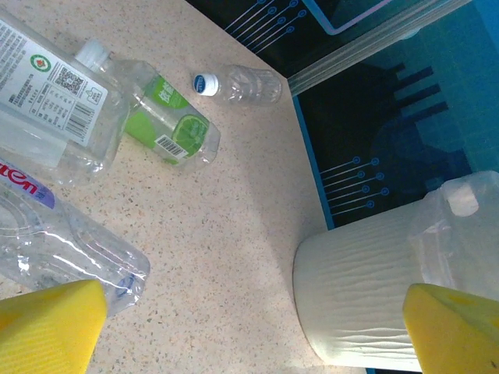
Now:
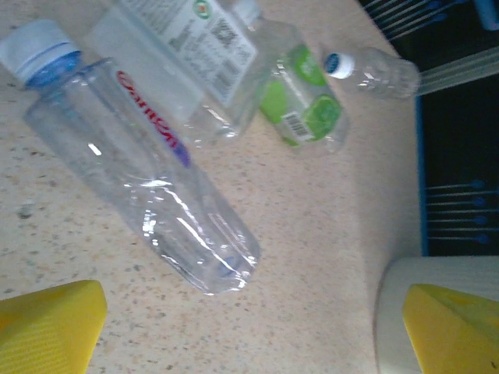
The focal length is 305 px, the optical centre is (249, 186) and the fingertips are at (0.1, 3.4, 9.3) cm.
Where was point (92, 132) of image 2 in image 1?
out of view
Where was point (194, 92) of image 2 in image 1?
[48, 138]
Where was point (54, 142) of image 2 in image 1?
out of view
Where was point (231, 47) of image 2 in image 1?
[79, 92]
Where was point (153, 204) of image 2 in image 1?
[24, 249]
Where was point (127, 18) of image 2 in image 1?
out of view
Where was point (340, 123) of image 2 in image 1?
[208, 136]
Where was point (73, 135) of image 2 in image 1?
out of view
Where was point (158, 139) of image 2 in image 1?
[17, 190]
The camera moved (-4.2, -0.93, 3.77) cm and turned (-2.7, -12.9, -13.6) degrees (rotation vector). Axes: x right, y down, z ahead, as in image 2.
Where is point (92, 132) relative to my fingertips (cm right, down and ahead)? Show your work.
In image 1: out of view, so can't triangulate
Depth ~ 14.6 cm
Right of the camera = (x - centre x) * depth / focal length = (92 - 249) * 14.6 / 305 = -7.5 cm
Down from the camera = (y - centre y) * depth / focal length = (132 - 186) * 14.6 / 305 = -2.6 cm
Offset = (right, down, depth) - fingertips = (-7.5, -2.6, 14.6) - (0.1, 3.4, 9.3) = (-7.6, -6.0, 5.3) cm
Is that point where the fingertips would close? no
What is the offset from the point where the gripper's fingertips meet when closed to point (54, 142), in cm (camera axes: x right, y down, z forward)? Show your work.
In image 1: out of view, so can't triangulate
Depth ~ 14.7 cm
Right of the camera ~ -9.6 cm
Down from the camera ~ -2.1 cm
Offset = (right, down, depth) - fingertips = (-9.6, -2.1, 14.7) - (0.1, 3.4, 9.3) = (-9.7, -5.5, 5.4) cm
Is that point where the fingertips would close? no
